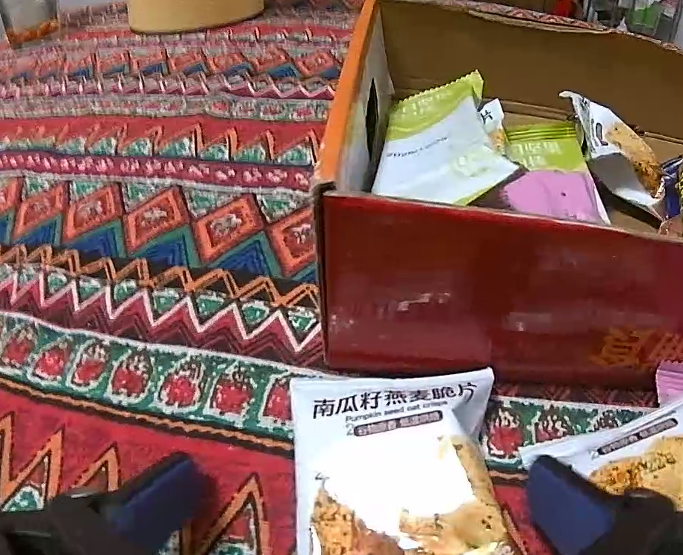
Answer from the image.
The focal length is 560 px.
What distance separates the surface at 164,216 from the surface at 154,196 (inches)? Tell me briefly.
About 0.8 inches, straight-line.
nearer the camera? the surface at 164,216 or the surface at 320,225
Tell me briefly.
Looks like the surface at 320,225.
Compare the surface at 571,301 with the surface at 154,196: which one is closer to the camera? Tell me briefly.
The surface at 571,301.
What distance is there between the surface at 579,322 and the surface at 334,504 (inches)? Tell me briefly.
~3.4 inches
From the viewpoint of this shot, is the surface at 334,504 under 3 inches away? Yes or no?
no
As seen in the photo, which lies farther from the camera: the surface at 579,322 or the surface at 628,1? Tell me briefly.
The surface at 628,1, I'd say.
